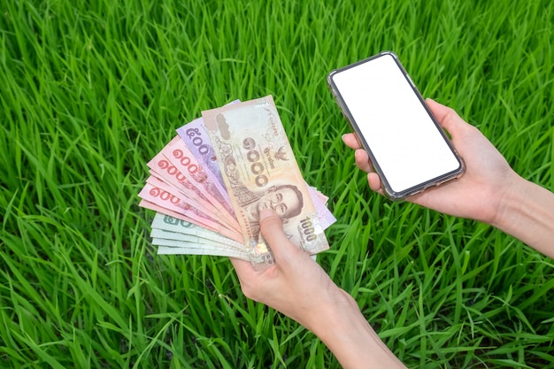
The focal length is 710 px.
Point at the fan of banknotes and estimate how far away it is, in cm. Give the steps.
Position in the image: (231, 188)
Edge pixels: (146, 180), (327, 198)
Apparent size = sqrt((327 - 146)**2 + (198 - 180)**2) = 182 px
Actual size ~ 16.8 cm
Depth = focal length * actual size / apparent size = 710 * 16.8 / 182 = 65.5 cm
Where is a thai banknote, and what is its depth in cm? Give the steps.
Position in the image: (262, 175)
Edge pixels: (230, 106), (311, 253)
Apparent size = sqrt((311 - 230)**2 + (253 - 106)**2) = 168 px
Actual size ~ 15.7 cm
Depth = focal length * actual size / apparent size = 710 * 15.7 / 168 = 66.4 cm
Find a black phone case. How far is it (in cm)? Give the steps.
Position in the image: (367, 149)
Edge pixels: (346, 65), (431, 186)
Apparent size = sqrt((431 - 346)**2 + (186 - 65)**2) = 148 px
Actual size ~ 12.9 cm
Depth = focal length * actual size / apparent size = 710 * 12.9 / 148 = 61.9 cm
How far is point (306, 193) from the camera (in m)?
0.66
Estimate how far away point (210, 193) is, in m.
0.65
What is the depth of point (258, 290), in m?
0.58
